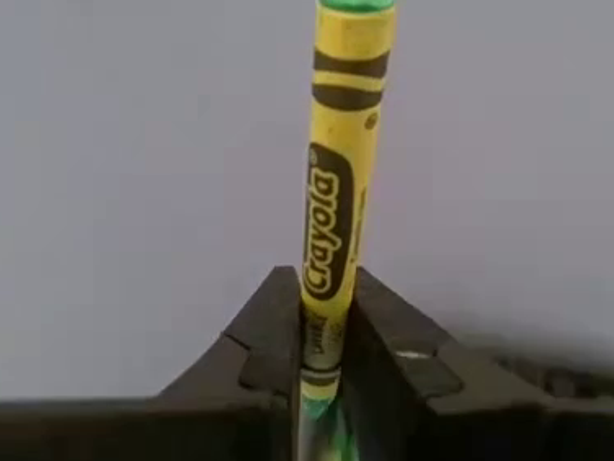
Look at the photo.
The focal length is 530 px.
From the look of it, the yellow crayon near (340, 182) is 7.2 cm from the camera.
From the look of it, pixel (131, 229) is 23.4 cm from the camera.
From the look of it, pixel (22, 183) is 23.4 cm from the camera.
From the look of it, pixel (415, 296) is 23.5 cm from the camera.
